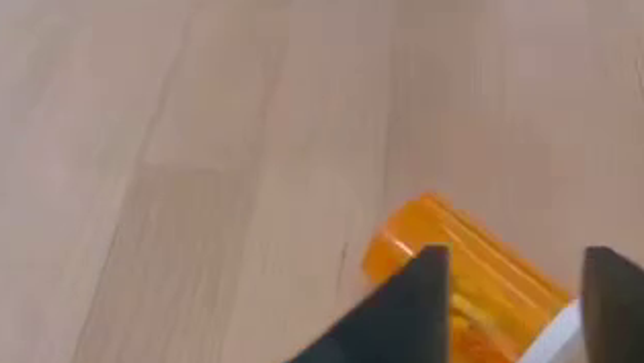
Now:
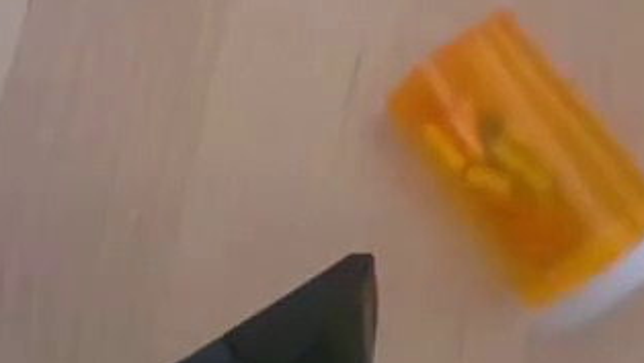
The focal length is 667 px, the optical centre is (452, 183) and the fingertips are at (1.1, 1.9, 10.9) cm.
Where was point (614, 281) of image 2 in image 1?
[537, 351]
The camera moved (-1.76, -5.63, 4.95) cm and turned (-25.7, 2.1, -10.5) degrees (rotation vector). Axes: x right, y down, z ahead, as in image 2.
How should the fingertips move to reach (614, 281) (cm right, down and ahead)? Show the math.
In image 1: (537, 351)
Lens distortion: small
Without the rotation = (537, 351) rotated by (25.7, -2.1, 10.5) degrees = (507, 58)
Shift in y = 58 - 281 = -223 px
Pixels from centre = 58 - 183 = -125 px
Depth = (focal length * move down - pixels from centre * move ahead) / shift = (667 * (-5.63) - (-125) * 4.95) / (-223) = (-3755.21 - (-618.75)) / (-223) = -3136.46 / (-223) = 14.1 cm
Right of the camera = (x - centre x) * depth / focal length = (614 - 452) * 14.1 / 667 = 3.4 cm
Down from the camera = (y - centre y) * depth / focal length = (281 - 183) * 14.1 / 667 = 2.1 cm
From the fingertips = (right, down, depth) - fingertips = (3.4, 2.1, 14.1) - (1.1, 1.9, 10.9) = (2.3, 0.2, 3.2) cm
Is that point where the fingertips would close? no
